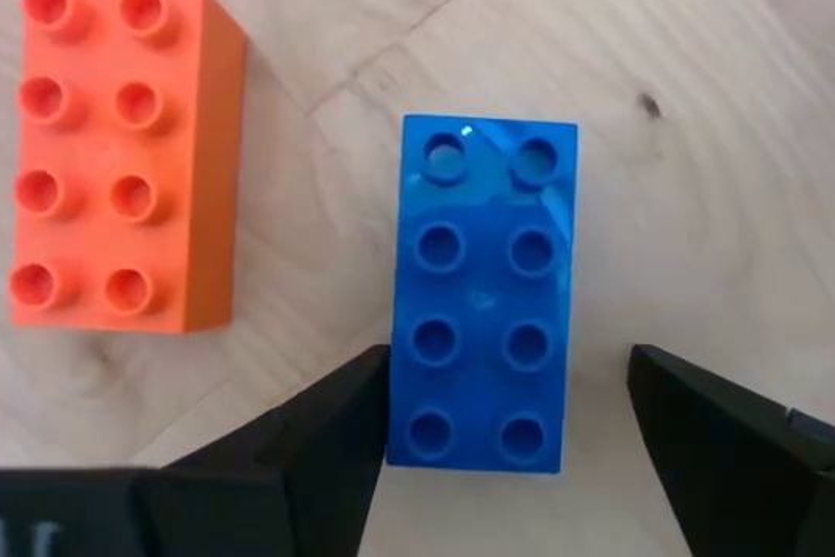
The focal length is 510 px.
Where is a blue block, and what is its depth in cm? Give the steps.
Pixel: (483, 291)
Edge pixels: (473, 470), (491, 120)
Size in the image = sqrt((491 - 473)^2 + (470 - 120)^2) = 350 px
Physical size ≈ 5.4 cm
Depth = focal length * physical size / size in the image = 510 * 5.4 / 350 = 7.9 cm
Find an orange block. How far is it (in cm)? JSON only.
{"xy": [124, 166], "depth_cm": 8.5}
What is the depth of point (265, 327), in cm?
9.5
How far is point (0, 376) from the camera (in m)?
0.093
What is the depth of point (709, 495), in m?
0.078
